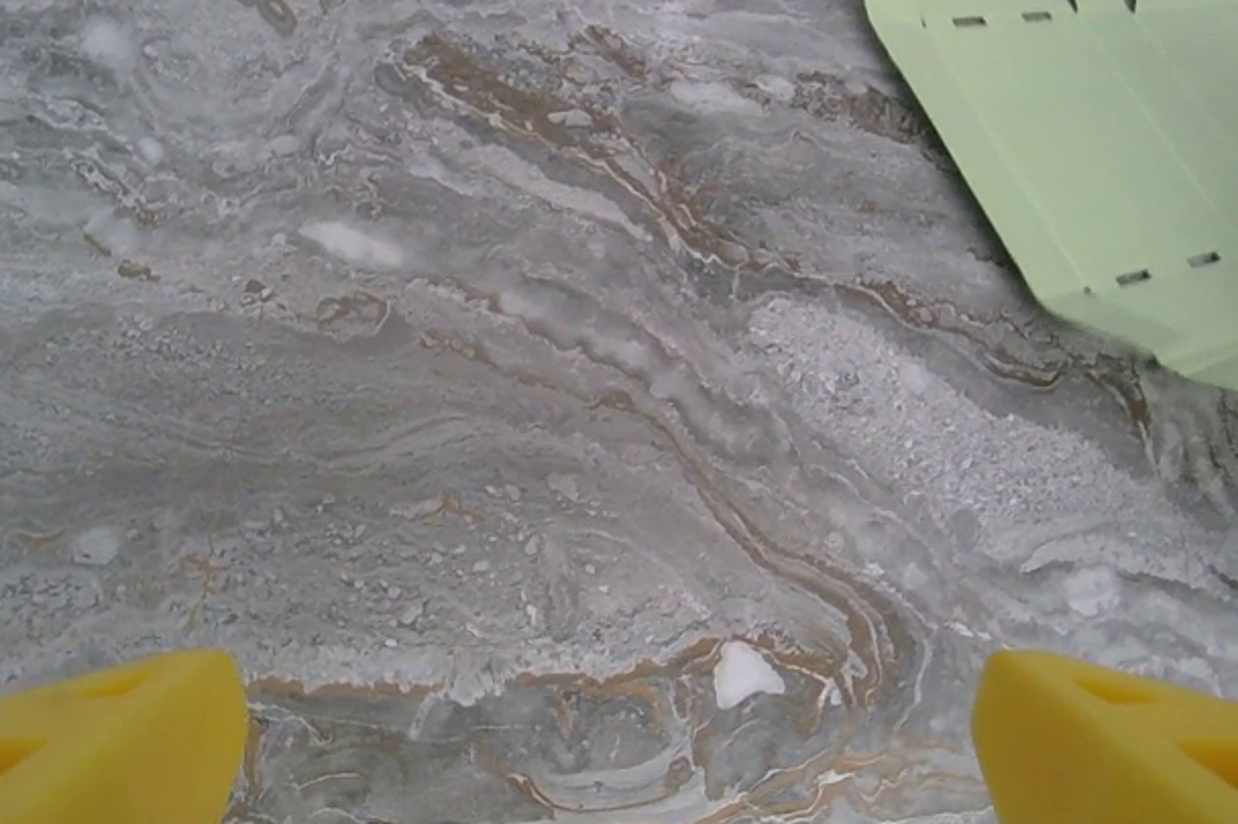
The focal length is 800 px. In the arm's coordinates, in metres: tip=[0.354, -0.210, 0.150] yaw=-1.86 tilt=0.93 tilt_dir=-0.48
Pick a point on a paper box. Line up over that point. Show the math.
Paper box: pixel (1076, 129)
Spot straight below the gripper: (484, 746)
Gap right in the image ≈ 0.258 m
Gap up in the image ≈ 0.266 m
Image right, in the arm's axes = (cos(yaw), sin(yaw)) = (cos(-1.86), sin(-1.86)) = (-0.285, -0.958)
Image up, in the arm's axes = (-sin(yaw), cos(yaw)) = (0.958, -0.285)
Move = gap right · image right + gap up · image up = 0.258 · (-0.285, -0.958) + 0.266 · (0.958, -0.285) = (0.181, -0.323) m
New position = tip + move = (0.354, -0.210) + (0.181, -0.323) = (0.535, -0.533) m
Length of the move = √(0.181² + (-0.323)²) = 0.370 m
Lined up before moving (within 0.02 m)? 0.370 ≥ 0.02, so no
